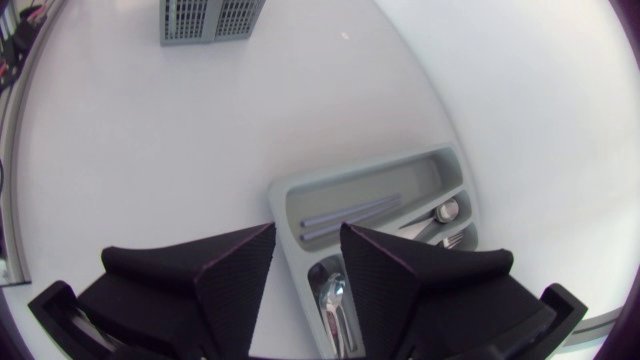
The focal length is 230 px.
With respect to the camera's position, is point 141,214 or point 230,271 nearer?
point 230,271

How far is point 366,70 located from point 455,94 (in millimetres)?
297

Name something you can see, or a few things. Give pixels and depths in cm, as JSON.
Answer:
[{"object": "drawer tray", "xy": [280, 200], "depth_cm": 22.0}]

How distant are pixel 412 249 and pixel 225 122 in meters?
0.24

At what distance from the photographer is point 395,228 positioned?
10.10 inches

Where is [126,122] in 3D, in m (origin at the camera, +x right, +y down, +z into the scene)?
(-0.212, -0.053, 0.194)

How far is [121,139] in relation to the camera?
187 millimetres

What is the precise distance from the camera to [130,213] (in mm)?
174

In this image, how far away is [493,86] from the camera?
1.318 feet

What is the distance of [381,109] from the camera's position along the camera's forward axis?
0.39 meters

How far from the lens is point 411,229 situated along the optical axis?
12.76 inches

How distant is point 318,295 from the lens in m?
0.22

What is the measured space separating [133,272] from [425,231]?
1.270ft

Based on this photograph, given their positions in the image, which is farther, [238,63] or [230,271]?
[238,63]

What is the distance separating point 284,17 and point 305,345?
0.52m

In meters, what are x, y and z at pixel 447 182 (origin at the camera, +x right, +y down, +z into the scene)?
(0.261, 0.027, 0.379)

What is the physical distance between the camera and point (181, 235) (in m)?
0.19

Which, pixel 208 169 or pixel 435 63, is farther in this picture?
pixel 435 63
